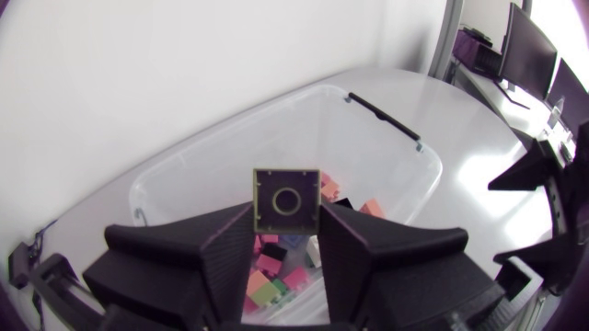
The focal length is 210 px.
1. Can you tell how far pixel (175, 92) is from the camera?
Approximately 0.396 m
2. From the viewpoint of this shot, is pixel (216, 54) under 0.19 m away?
No
